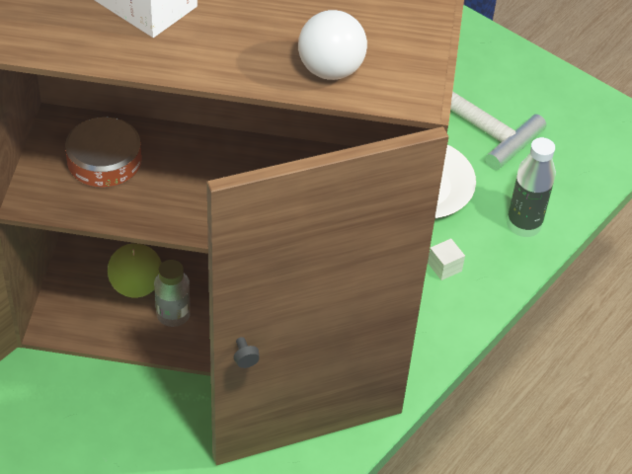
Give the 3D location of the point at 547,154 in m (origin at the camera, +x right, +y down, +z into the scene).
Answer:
(0.296, -0.105, 1.804)

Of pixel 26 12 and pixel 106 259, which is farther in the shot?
pixel 106 259

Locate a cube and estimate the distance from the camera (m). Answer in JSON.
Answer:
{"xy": [445, 259], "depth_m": 1.842}

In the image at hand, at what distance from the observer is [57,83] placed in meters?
1.659

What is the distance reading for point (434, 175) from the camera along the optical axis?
1.386m

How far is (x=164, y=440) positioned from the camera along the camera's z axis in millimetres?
1687

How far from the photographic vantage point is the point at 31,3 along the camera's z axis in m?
1.441

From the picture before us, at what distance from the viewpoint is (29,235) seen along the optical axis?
1.720 meters

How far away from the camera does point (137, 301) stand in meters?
1.807

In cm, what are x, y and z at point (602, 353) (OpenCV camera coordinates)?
(58.4, 23.6, 287.5)

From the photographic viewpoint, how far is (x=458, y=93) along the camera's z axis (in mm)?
2087

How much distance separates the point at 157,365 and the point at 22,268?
0.204m

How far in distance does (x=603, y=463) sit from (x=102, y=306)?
4.183ft

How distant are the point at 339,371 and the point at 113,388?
306 mm

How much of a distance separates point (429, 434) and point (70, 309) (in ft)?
3.664

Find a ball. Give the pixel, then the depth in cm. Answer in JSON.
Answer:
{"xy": [332, 44], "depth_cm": 133.9}

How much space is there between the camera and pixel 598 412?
109.59 inches

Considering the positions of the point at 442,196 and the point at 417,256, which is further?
the point at 442,196

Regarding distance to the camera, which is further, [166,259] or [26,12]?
[166,259]
